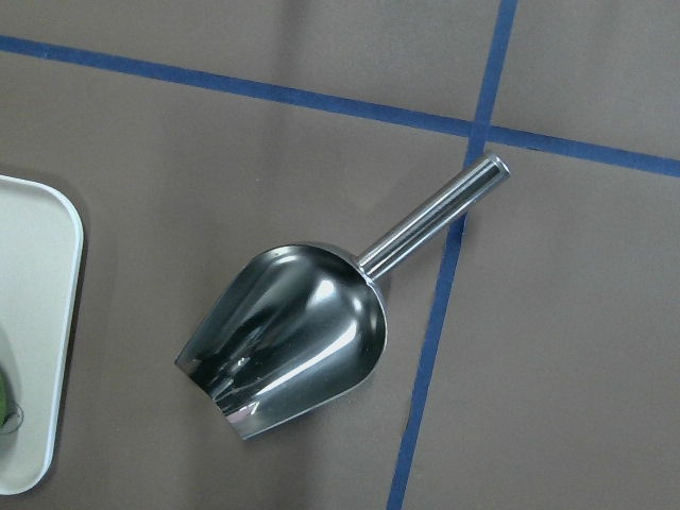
Depth of the spot at pixel 209,34 from the viewer? I need it in inches.
12.4

Find the distance between the spot at pixel 209,34 and the spot at pixel 48,66. I need it in inches.
4.4

What is the distance between the camera and the spot at pixel 652,291? I need it in inches.
12.2

Find the distance between the spot at pixel 48,66 and the camera. I need it in inches.
12.8

Depth to the spot at pixel 174,52, please. I need it in inches.
12.5

Need depth of the spot at pixel 606,301 from the camera. I need it in inches.
12.3

